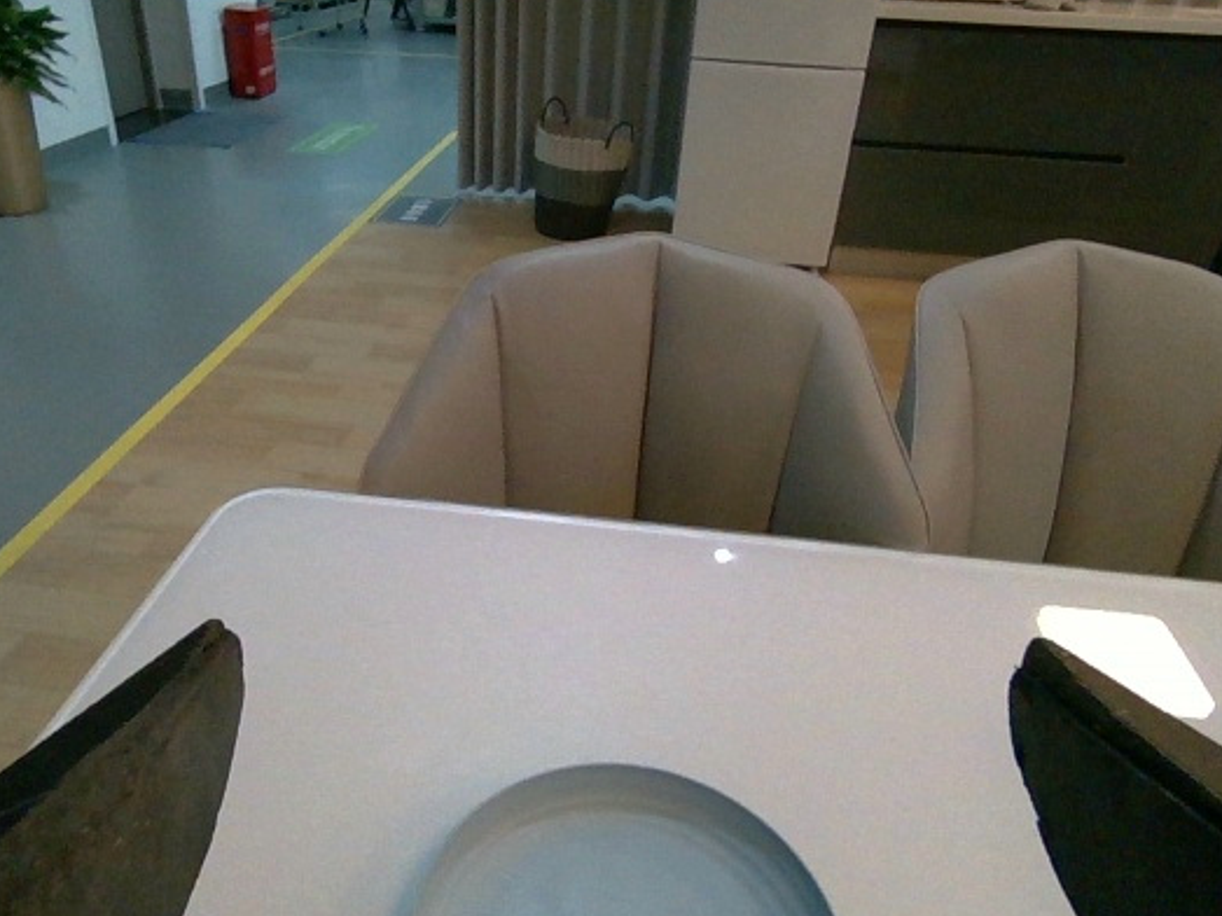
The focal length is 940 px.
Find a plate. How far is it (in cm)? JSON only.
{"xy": [618, 889], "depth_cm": 46.7}
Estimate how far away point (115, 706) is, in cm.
8.2
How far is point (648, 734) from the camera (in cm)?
56.6
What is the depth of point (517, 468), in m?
0.865
